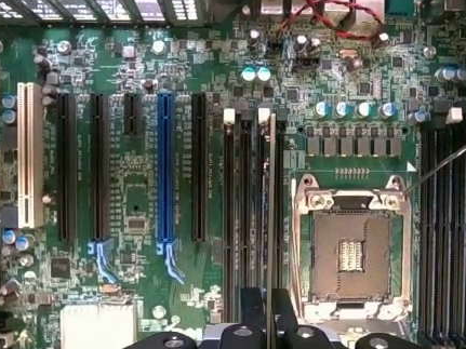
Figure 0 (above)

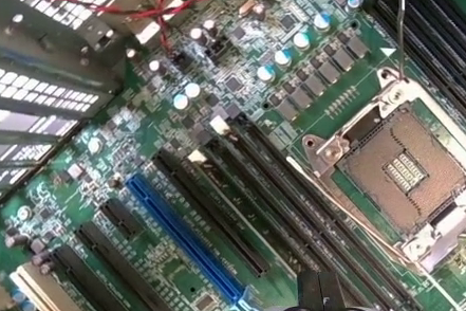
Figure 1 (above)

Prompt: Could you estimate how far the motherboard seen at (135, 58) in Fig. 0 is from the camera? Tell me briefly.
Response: Maybe 0.265 m.

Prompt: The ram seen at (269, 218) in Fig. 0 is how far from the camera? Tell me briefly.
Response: 0.256 m or so.

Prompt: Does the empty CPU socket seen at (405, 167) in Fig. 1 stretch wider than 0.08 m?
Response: no

